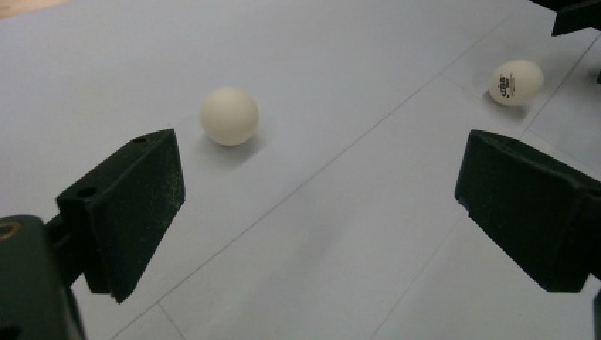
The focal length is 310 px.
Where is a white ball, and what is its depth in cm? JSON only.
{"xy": [228, 111], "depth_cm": 19.7}
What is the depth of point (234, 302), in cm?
16.5
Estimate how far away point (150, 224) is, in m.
0.078
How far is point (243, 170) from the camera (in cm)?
21.3
